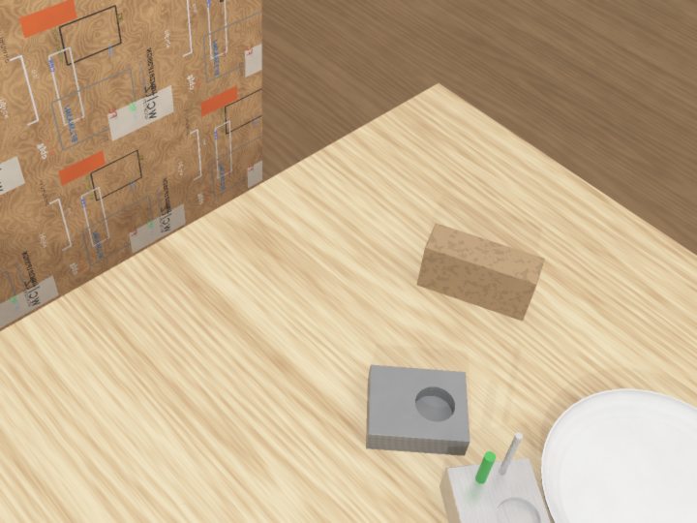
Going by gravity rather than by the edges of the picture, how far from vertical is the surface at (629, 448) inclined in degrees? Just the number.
90

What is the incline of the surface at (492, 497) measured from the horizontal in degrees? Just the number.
0

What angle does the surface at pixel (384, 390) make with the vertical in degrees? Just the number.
90

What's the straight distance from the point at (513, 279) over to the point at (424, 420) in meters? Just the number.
0.124

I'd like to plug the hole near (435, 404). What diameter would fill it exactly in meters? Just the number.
0.026

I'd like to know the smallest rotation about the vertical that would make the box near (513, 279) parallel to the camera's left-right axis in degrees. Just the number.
21

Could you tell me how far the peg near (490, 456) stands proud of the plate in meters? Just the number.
0.028

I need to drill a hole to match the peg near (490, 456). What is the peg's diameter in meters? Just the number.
0.007

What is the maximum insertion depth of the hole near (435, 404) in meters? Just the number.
0.011

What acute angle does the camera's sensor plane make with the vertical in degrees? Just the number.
49

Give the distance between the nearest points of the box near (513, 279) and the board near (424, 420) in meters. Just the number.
0.072

